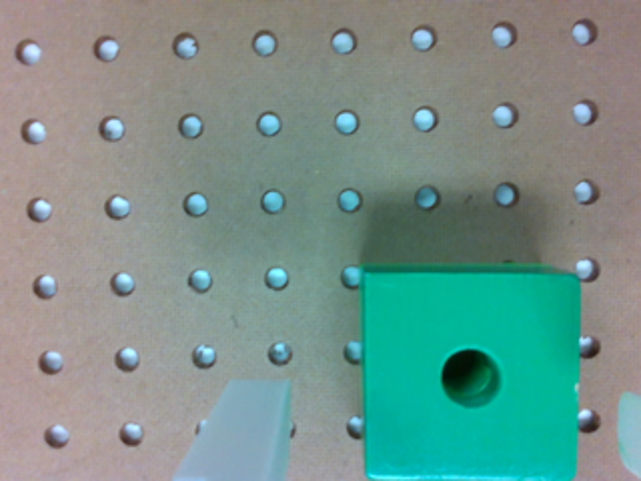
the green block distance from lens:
19.2 centimeters
